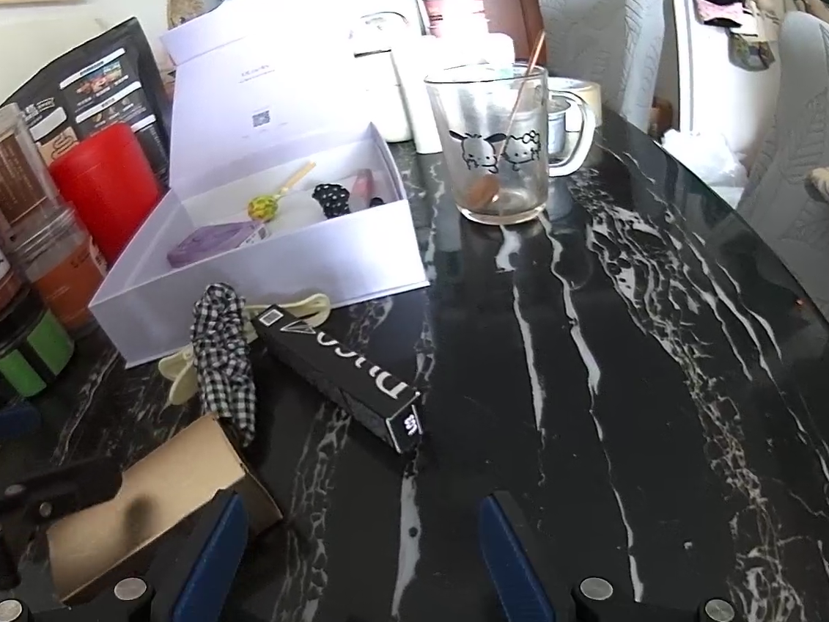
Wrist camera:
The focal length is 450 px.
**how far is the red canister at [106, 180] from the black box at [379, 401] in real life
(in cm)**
35.9 centimetres

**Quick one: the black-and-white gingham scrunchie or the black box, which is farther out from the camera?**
The black-and-white gingham scrunchie

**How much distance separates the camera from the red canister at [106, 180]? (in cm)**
35.0 centimetres

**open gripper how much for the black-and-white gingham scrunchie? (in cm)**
3.0 centimetres

